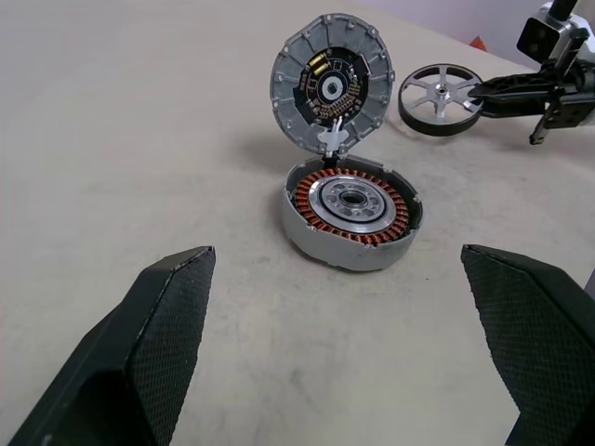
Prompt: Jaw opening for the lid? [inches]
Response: 3.3

